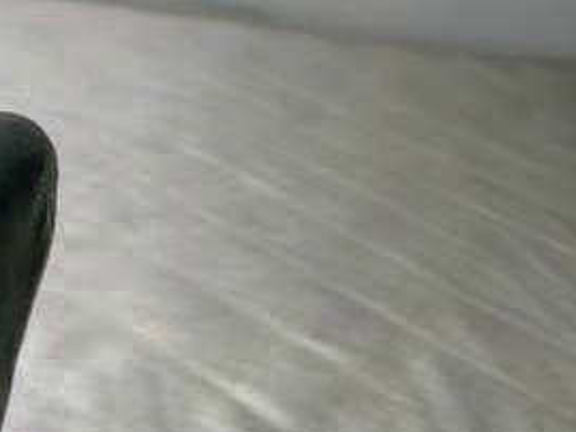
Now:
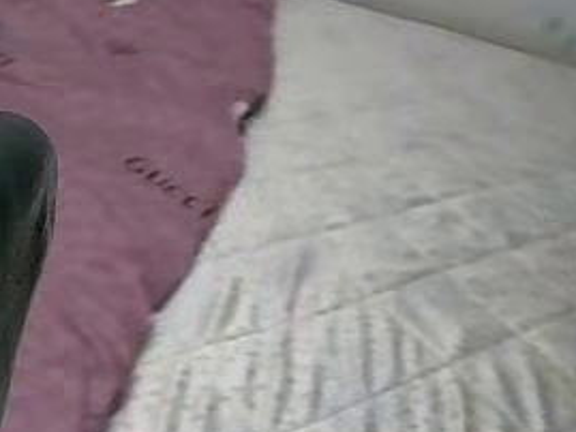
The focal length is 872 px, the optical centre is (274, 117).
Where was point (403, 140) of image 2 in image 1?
hidden
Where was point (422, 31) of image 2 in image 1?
[40, 5]
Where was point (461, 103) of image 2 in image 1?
[76, 79]
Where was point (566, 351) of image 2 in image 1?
[165, 333]
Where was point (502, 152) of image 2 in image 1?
[116, 125]
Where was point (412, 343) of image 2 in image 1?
out of view
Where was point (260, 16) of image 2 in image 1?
out of view
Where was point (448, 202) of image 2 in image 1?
hidden
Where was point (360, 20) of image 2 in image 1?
out of view
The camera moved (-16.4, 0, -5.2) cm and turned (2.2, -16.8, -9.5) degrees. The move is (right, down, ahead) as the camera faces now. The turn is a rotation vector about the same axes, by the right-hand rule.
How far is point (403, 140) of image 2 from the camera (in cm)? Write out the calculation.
Same point in image 1: hidden, so can't triangulate
Depth ≈ 101.8 cm
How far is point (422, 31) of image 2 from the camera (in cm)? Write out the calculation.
Same point in image 1: (40, 5)
Lens distortion: small
Corrected for the turn = (40, 5) rotated by (-2.2, 16.8, 9.5) degrees = (318, 27)
Shift in x = 318 - 422 = -104 px
Pixels from centre = 318 - 274 = 44 px
Depth = (focal length × move right - pixels from centre × move ahead) / shift = (872 × (-16.4) - 44 × (-5.2)) / (-104) = (-14300.8 - (-228.8)) / (-104) = -14072 / (-104) = 135.3 cm
